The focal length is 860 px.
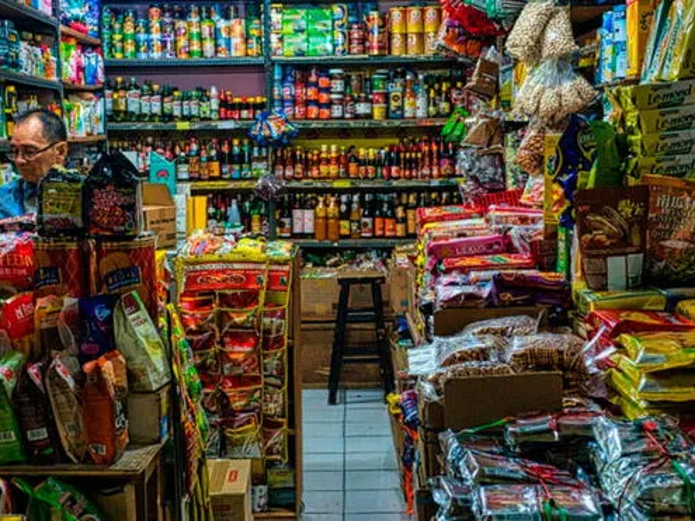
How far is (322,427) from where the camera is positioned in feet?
17.5

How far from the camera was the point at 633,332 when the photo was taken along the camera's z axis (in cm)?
237

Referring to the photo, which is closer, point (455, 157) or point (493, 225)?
point (493, 225)

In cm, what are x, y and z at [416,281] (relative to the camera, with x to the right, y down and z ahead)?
(35, 11, 444)

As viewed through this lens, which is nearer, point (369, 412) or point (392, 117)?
point (369, 412)

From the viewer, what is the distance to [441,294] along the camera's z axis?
3061 millimetres

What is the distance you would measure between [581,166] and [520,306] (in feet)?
1.71

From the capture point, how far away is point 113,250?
1.87 metres

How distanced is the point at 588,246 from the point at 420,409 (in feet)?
2.50

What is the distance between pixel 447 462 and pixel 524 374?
302 mm

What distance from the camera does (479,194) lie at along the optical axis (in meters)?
5.50

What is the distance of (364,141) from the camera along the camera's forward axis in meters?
7.74

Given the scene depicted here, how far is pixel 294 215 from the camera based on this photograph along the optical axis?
7345 millimetres

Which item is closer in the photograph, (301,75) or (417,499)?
(417,499)

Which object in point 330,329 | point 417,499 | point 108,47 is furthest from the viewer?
point 108,47

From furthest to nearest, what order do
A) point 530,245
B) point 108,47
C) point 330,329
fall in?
point 108,47
point 330,329
point 530,245

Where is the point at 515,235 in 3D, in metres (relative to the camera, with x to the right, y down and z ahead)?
(0.72, -0.11, 3.69)

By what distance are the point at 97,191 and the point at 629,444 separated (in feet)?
4.03

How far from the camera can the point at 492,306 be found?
3.01m

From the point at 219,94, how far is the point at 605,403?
18.3 feet

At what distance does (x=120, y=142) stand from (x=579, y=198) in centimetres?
573

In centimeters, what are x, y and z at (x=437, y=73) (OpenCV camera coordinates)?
(77, -159, 736)

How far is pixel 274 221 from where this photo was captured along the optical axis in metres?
7.40
